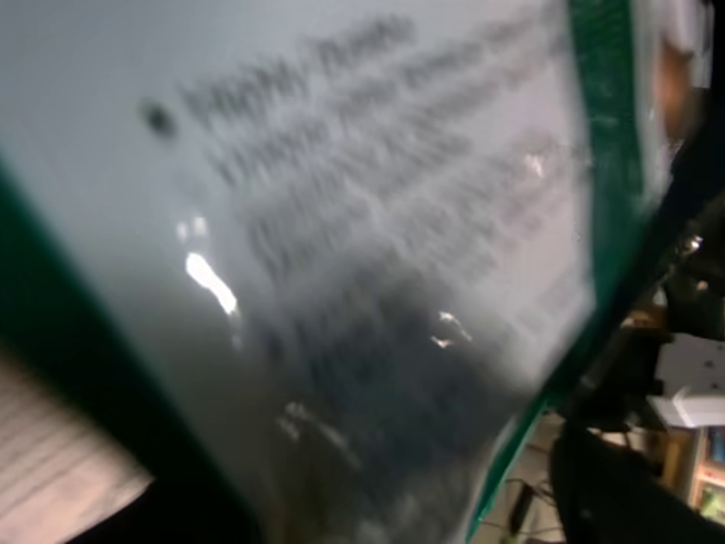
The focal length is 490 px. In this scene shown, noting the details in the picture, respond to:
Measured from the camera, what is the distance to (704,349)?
0.360 meters

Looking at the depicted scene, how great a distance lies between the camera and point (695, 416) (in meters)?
0.346

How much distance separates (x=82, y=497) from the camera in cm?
23.4

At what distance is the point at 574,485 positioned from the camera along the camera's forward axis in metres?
0.079

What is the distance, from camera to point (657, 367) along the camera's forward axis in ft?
1.236

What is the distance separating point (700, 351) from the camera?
1.188 ft

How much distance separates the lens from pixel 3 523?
0.683 feet

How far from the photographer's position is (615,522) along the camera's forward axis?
0.064 metres

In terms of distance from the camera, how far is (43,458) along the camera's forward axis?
0.729 ft
